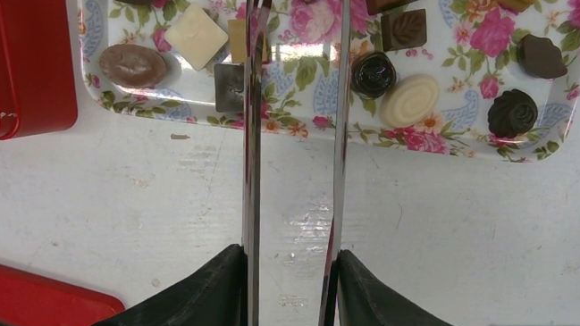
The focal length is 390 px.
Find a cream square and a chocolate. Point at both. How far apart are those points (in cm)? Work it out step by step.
Cream square: pixel (193, 37), depth ≈ 21.6 cm
Chocolate: pixel (512, 115), depth ≈ 23.0 cm
Difference across the image ≈ 19.1 cm
Depth difference = 23.0 - 21.6 = 1.4 cm
Straight-line distance = √(difference across the image² + depth difference²) = √(19.1² + 1.4²) = 19.2 cm
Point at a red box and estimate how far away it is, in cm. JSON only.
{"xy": [22, 17], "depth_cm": 19.5}
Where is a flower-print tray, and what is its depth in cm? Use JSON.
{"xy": [467, 55], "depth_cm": 23.4}
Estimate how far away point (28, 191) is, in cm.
26.6
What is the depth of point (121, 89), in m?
0.24
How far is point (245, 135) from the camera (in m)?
0.25
